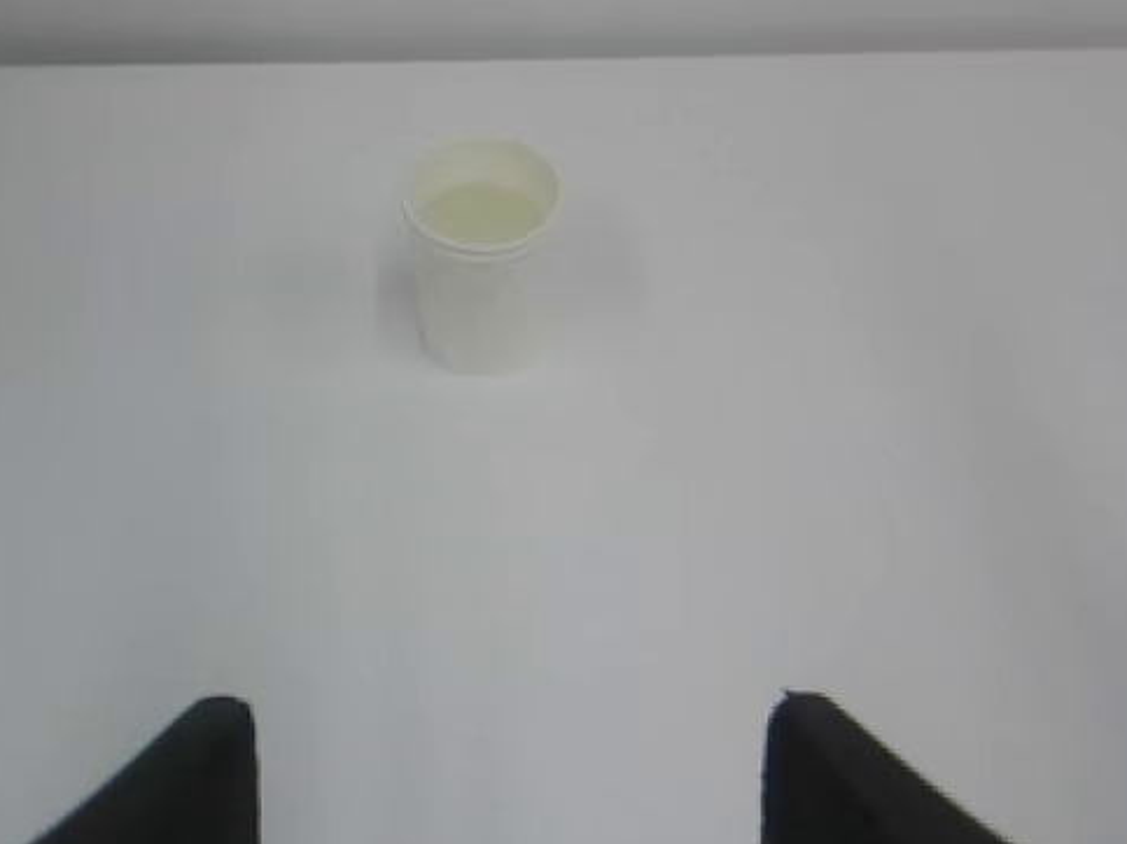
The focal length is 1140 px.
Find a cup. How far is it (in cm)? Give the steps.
Position in the image: (481, 201)
Edges: (483, 141), (483, 374)
Apparent size = 374 - 141 = 233 px
True size: about 10.1 cm
Distance = focal length * true size / apparent size = 1140 * 10.1 / 233 = 49.4 cm
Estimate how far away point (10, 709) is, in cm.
41.3
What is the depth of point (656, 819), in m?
0.390
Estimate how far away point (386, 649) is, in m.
0.430
